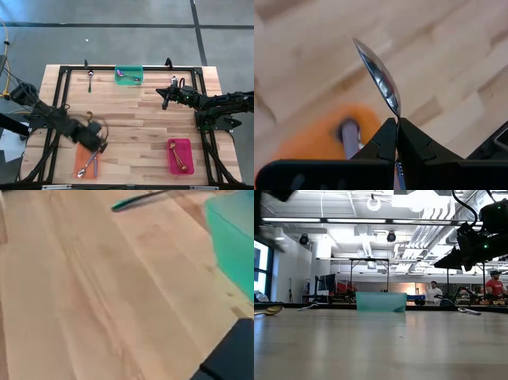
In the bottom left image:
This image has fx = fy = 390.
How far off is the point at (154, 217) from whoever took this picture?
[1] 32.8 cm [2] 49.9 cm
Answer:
2
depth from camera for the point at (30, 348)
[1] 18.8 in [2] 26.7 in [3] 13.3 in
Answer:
3
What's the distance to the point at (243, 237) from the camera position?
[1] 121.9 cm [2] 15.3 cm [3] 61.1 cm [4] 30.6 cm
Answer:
4
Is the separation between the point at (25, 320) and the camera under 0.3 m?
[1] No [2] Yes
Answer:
1
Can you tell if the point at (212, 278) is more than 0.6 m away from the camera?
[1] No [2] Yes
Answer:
1
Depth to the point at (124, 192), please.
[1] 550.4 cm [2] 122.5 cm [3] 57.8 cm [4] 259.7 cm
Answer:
3
